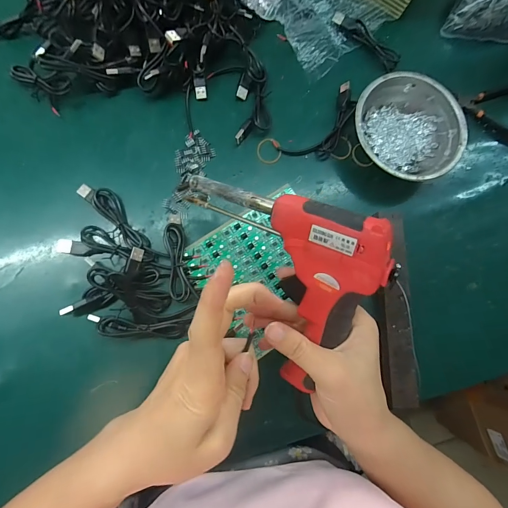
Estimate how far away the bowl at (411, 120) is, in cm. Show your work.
Opposite edges: (355, 126), (467, 126)
Physical size ~ 13.0 cm
Size in the image = 467 - 355 = 112 px
Focal length ~ 310 px
Distance from the camera = focal length * physical size / size in the image = 310 * 13.0 / 112 = 36.0 cm
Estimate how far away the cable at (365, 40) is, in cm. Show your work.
Opposite edges: (335, 13), (396, 66)
Physical size ~ 10.0 cm
Size in the image = sqrt((396 - 335)**2 + (66 - 13)**2) = 81 px
Distance from the camera = focal length * physical size / size in the image = 310 * 10.0 / 81 = 38.3 cm
